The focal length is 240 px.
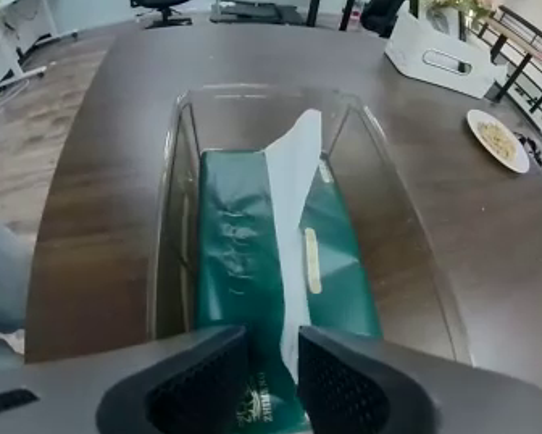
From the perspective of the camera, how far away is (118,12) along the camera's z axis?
2.08 meters

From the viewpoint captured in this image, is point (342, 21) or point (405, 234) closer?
point (405, 234)

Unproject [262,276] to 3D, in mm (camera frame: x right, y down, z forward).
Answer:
(-5, 30, 122)

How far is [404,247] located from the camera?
223 millimetres

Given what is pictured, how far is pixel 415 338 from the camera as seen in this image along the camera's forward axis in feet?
0.60

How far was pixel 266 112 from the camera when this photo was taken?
297 millimetres

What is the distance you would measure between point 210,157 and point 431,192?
26.0 centimetres

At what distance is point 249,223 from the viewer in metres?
0.12

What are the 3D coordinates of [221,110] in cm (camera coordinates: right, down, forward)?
(-6.3, -13.4, 29.0)

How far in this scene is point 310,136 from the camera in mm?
131

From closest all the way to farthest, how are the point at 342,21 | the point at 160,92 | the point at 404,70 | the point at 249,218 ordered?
the point at 249,218 → the point at 160,92 → the point at 404,70 → the point at 342,21

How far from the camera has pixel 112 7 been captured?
2008mm

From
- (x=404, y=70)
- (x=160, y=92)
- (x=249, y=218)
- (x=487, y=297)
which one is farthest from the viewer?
(x=404, y=70)

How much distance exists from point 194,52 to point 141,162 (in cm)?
25.6

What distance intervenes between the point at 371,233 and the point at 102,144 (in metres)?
0.31

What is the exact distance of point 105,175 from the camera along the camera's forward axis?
0.736 ft

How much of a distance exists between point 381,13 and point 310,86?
6.884 feet

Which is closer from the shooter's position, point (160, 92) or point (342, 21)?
point (160, 92)

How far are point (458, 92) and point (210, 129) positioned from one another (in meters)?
0.53

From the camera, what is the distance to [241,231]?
11.8 cm

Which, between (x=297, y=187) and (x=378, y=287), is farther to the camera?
(x=378, y=287)

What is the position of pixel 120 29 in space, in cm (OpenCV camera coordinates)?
(-172.7, -210.5, 209.2)

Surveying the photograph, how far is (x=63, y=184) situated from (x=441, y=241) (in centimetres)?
40.7
